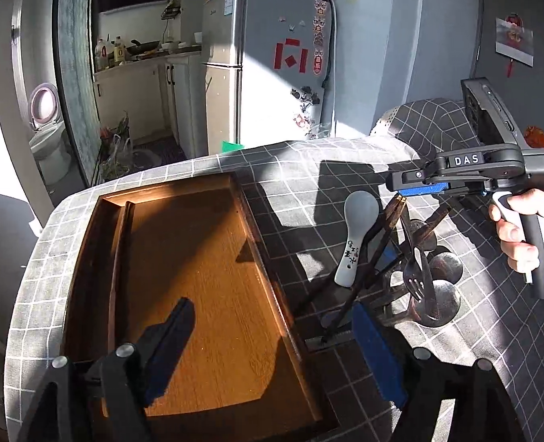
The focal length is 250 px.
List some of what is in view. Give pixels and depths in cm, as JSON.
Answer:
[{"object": "tray", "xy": [201, 260], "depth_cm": 20.7}]

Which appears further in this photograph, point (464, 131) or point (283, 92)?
point (283, 92)

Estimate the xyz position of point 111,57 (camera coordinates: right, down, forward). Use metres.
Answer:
(-1.251, -1.319, 1.306)

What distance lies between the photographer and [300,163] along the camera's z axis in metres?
0.358

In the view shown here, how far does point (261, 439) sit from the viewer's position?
0.333ft

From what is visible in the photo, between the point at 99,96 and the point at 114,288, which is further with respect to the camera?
the point at 99,96

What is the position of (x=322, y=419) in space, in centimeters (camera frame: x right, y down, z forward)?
(2.8, 10.8, 10.1)

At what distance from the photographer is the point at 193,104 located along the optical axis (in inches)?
41.50

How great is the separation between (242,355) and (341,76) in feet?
3.246

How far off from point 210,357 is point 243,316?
0.129 feet

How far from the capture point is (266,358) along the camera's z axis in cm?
14.6

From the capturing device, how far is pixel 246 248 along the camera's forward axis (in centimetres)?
22.0

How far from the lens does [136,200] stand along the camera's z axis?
0.859 feet

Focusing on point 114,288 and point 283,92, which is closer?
point 114,288

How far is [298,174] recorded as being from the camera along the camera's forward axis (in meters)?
0.344

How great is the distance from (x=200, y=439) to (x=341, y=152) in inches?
16.52

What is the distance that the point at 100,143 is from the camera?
1475 millimetres

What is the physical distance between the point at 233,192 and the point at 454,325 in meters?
0.270
